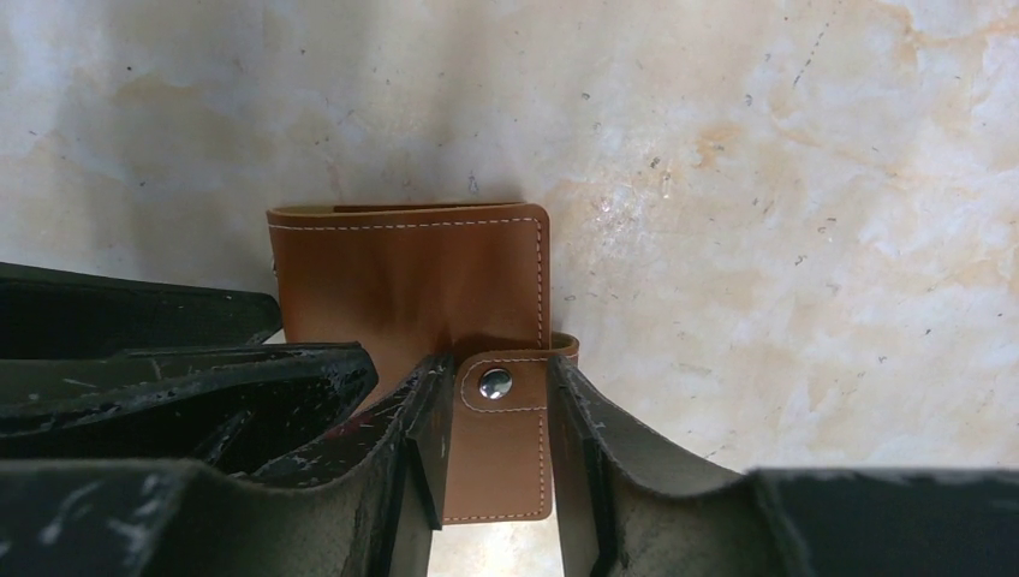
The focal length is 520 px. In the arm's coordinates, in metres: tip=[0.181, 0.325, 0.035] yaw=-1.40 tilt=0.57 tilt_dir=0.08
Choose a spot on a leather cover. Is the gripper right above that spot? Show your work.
Leather cover: pixel (415, 281)
Spot straight below the gripper: (495, 363)
Gap right in the picture ≈ -0.021 m
Gap up in the picture ≈ 0.024 m
Picture right, in the arm's axes = (cos(yaw), sin(yaw)) = (cos(-1.40), sin(-1.40)) = (0.170, -0.985)
Picture up, in the arm's axes = (-sin(yaw), cos(yaw)) = (0.985, 0.170)
Move = gap right · picture right + gap up · picture up = -0.021 · (0.170, -0.985) + 0.024 · (0.985, 0.170) = (0.020, 0.025) m
New position = tip + move = (0.181, 0.325) + (0.020, 0.025) = (0.201, 0.350) m
Distance to move = √(0.020² + 0.025²) = 0.032 m
Lined up (within 0.02 m)? 0.032 ≥ 0.02, so no
